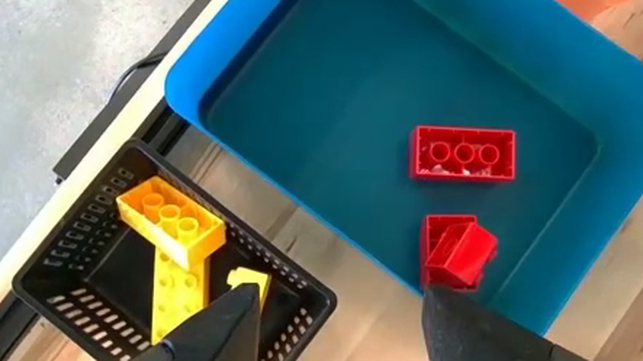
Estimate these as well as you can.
EE-frame vertical error the blue plastic bin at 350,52:
5.8 centimeters up
the yellow brick at 160,212 side-to-side offset from the gripper axis:
10.1 centimeters left
sideways alignment to the blue plastic bin:
2.0 centimeters right
the black basket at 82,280 from gripper fingertips:
26.0 centimeters
the blue plastic bin distance along gripper axis:
26.0 centimeters
